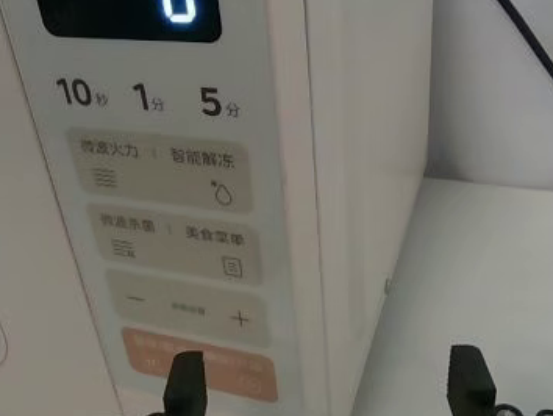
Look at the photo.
<question>Where along the depth axis is point x=83, y=0, counting from the camera? Round it. Write numbers in words.</question>
<answer>Sixteen centimetres.</answer>
<question>What's the distance from my viewpoint to point x=500, y=147? Round it. Write numbers in words.</question>
<answer>Forty-six centimetres.</answer>
<question>What's farther from the viewpoint: point x=72, y=186 or point x=83, y=322?</question>
<answer>Point x=83, y=322.</answer>
<question>Point x=445, y=183 is it farther from camera than point x=252, y=255? (yes/no)</question>
<answer>Yes.</answer>
<question>What depth would a depth sensor at the camera report for point x=132, y=354? Round it. Write numbers in words.</question>
<answer>Twenty-three centimetres.</answer>
